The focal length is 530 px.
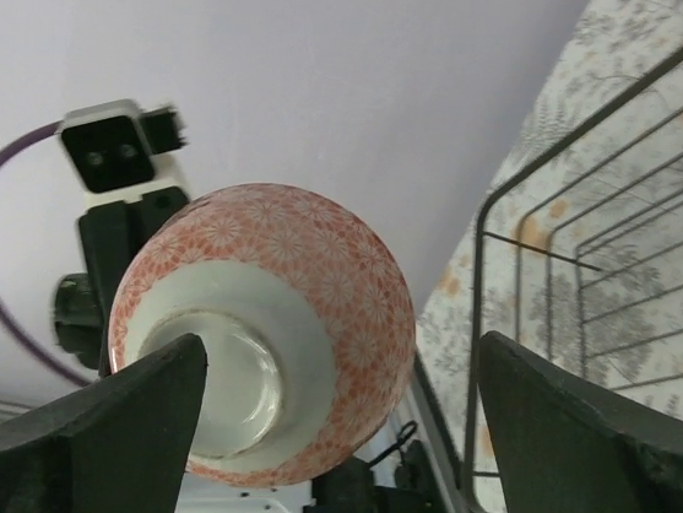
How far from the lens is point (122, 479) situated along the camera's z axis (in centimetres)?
9.2

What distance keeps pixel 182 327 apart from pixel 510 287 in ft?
1.602

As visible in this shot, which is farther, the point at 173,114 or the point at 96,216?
the point at 173,114

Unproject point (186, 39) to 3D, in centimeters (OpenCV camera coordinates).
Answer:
(-17.7, -24.7, 61.4)

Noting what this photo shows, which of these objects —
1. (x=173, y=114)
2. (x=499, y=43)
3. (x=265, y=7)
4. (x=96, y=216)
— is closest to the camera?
(x=96, y=216)

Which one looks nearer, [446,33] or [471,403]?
[471,403]

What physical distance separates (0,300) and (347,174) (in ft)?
1.715

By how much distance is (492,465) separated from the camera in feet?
1.702

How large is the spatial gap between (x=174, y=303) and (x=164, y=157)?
0.559ft

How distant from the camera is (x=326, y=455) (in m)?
0.168

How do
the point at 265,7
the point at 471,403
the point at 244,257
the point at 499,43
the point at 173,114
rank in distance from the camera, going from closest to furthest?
the point at 244,257 → the point at 173,114 → the point at 471,403 → the point at 265,7 → the point at 499,43

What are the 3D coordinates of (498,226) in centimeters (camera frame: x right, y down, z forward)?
(19.0, -3.6, 64.2)

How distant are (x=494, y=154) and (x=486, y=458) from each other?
39.2 centimetres

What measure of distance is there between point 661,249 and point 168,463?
0.412m

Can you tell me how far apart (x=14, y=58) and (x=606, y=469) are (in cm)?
71.2

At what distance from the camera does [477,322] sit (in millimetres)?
617

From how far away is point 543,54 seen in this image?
66.5 centimetres

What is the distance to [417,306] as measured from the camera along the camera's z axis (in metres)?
0.816

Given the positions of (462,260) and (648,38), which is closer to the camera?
(648,38)

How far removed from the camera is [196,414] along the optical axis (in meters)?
0.138

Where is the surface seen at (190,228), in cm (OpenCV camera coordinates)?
(-4.7, -0.9, 16.6)

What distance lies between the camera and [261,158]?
68.8 centimetres

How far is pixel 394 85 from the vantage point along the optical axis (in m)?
0.665
